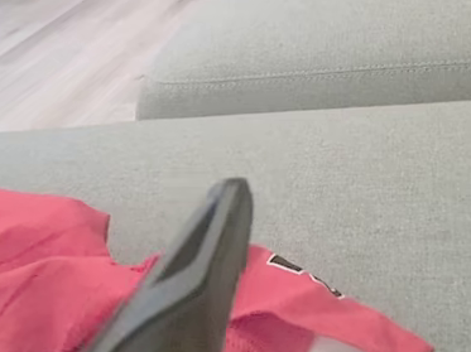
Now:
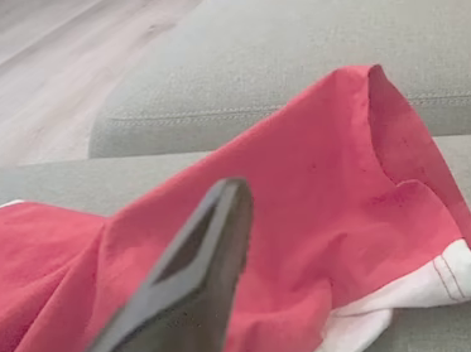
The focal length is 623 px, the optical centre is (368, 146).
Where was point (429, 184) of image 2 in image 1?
moved
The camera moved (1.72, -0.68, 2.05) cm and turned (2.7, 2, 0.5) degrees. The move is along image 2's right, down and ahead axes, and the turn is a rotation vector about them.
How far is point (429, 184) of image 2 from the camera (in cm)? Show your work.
Same point in image 1: it moved, so can't triangulate
Depth by eye ≈ 30.6 cm
